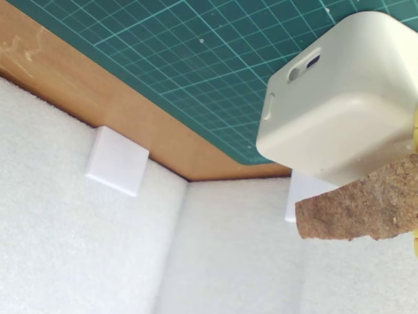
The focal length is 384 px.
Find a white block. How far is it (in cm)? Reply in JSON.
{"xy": [342, 99], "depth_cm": 21.3}
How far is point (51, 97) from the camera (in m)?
0.429
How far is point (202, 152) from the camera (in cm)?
48.2
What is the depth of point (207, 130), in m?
0.414
